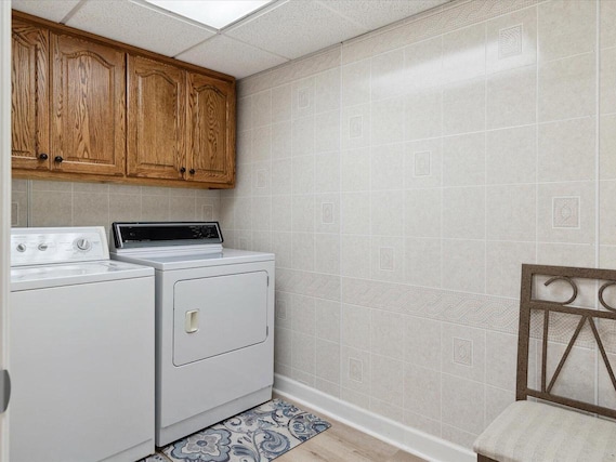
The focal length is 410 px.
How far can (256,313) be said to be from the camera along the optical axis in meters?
2.53

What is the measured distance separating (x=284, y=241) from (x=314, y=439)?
3.91ft

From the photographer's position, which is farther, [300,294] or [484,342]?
[300,294]

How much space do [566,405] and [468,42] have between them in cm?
157

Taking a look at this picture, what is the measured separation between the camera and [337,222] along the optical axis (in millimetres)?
2424

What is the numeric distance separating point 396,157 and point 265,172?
105 centimetres

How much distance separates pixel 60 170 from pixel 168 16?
0.97 m

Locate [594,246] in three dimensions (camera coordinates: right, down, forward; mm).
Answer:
(1088, 58, 1533)

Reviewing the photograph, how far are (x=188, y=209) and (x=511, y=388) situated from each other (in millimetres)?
2367

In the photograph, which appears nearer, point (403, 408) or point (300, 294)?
point (403, 408)

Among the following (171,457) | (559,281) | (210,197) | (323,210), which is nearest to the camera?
(559,281)

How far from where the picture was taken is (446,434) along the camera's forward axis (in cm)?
195

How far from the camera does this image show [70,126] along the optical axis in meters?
2.22

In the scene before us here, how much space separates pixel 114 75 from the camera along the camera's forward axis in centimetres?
237

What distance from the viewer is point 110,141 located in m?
2.37

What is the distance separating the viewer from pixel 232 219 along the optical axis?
3.14 m

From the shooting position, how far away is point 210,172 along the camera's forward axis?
2852 mm

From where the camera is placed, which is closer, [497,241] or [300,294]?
[497,241]

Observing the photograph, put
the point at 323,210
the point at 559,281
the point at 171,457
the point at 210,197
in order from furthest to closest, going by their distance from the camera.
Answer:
the point at 210,197 > the point at 323,210 > the point at 171,457 > the point at 559,281

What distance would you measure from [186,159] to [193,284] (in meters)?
0.91

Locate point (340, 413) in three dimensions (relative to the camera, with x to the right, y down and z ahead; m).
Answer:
(0.19, 1.06, 2.40)

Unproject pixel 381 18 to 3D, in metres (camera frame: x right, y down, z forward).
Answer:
(0.37, -1.07, 2.07)

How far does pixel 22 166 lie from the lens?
2.07m
